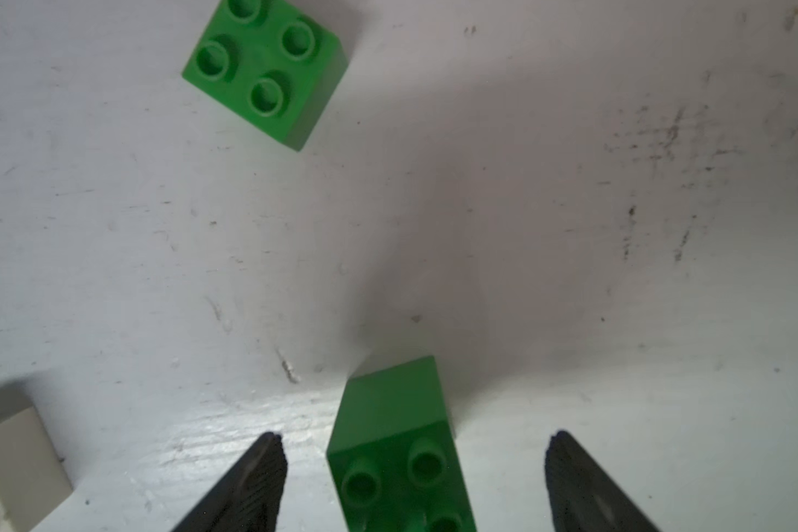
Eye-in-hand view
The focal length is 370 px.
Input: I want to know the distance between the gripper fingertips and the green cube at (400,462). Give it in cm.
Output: Looks like 0.6 cm.
